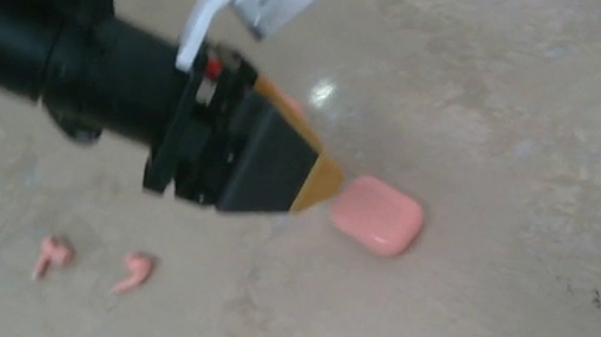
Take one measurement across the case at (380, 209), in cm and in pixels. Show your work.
Actual span ≈ 4.5 cm
Edges: (360, 243), (393, 188)
Apparent span = √((393 - 360)² + (243 - 188)²) = 64 px
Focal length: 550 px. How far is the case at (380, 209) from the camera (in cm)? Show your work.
Distance = focal length · actual span / apparent span = 550 · 4.5 / 64 = 38.7 cm
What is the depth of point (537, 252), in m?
0.360
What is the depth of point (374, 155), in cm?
41.6
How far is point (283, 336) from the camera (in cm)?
35.7
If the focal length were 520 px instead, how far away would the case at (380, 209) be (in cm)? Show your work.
Distance = focal length · actual span / apparent span = 520 · 4.5 / 64 = 36.6 cm
